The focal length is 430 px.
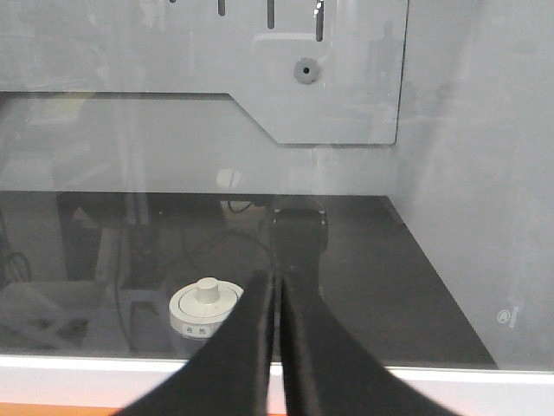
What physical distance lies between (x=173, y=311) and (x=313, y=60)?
24.74 inches

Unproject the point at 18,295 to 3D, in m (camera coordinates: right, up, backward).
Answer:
(-0.360, -0.141, -0.591)

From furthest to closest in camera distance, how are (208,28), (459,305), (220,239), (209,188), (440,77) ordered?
1. (209,188)
2. (208,28)
3. (220,239)
4. (440,77)
5. (459,305)

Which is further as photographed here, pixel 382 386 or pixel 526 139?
pixel 526 139

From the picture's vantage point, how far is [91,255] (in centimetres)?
70.1

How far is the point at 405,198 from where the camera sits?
791 millimetres

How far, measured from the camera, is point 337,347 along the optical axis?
8.1cm

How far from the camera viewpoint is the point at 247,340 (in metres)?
0.081

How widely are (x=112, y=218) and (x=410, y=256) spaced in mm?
561

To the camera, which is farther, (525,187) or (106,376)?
(525,187)

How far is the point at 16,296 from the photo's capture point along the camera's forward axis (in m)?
0.589

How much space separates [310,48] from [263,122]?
0.182 metres

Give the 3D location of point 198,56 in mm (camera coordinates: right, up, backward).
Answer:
(-168, 284, -890)

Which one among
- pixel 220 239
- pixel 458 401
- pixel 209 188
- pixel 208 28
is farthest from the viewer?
pixel 209 188

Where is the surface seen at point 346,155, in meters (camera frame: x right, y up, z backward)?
(0.153, 0.087, -0.976)

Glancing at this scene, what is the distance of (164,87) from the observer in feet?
3.011

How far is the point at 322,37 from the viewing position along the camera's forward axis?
0.869 m

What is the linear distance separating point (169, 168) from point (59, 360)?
0.713m

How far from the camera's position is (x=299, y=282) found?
0.113 m

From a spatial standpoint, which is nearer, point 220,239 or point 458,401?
point 458,401

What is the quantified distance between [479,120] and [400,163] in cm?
32.2

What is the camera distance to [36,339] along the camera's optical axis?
50.5 cm

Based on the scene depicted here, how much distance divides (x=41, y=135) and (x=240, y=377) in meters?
1.064
